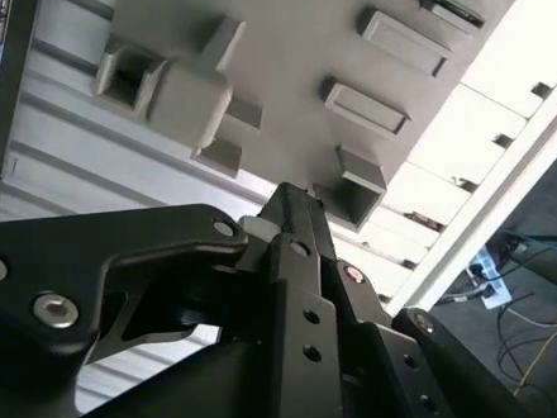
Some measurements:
Prompt: what depth is the spot at x=313, y=307 at
Use centimeters.
Response: It's about 9.9 cm away.

Prompt: Along the viewing direction, how far away is the spot at x=553, y=27 in centimeters?
Response: It's roughly 32.7 cm from the lens.

Prompt: I'd like the distance from the camera to the spot at x=546, y=89. Use centimeters.
Response: I'd say 34.8 cm.

Prompt: I'm checking: the spot at x=428, y=62 further than 48 cm from the camera?
Response: No.

Prompt: Quick one: depth of the spot at x=528, y=23 in centimeters?
Response: Roughly 32.6 cm from the viewpoint.

Prompt: Depth-wise, how much farther is the spot at x=375, y=48 than the spot at x=348, y=392 in centimeters?
Response: 23.1 cm.

